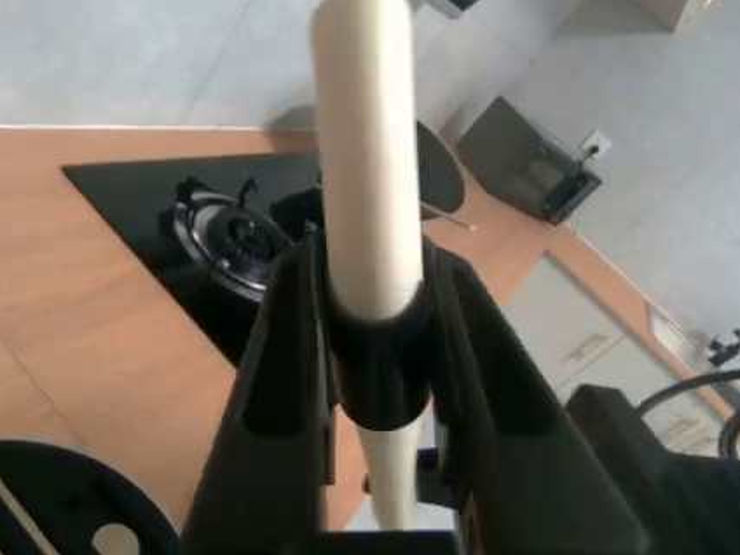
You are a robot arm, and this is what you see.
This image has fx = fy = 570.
Question: The surface at x=707, y=117: how much farther than the surface at x=185, y=201? Reply in plain English.
Answer: Roughly 108 cm.

Question: The surface at x=718, y=226: how much farther than the surface at x=201, y=41? Reply in plain English.
Answer: Roughly 102 cm.

Question: The surface at x=559, y=173: how much farther than the surface at x=4, y=311? Reply in plain English.
Answer: Roughly 129 cm.

Question: how far apart the surface at x=201, y=41 and the surface at x=718, y=226
Reply in plain English.
Answer: It comes to 168 cm.

Question: What depth would a depth sensor at the camera report for the surface at x=683, y=102? Reply in plain English.
Answer: About 179 cm.

Question: Let me check the distance from the surface at x=559, y=173 to the surface at x=185, y=201. Reply in plain English.
Answer: Looks like 133 cm.

Question: How far would I have to move to get from the surface at x=683, y=102 to the surface at x=4, y=311 in a straight line? Reply in plain English.
Answer: About 193 cm, straight-line.

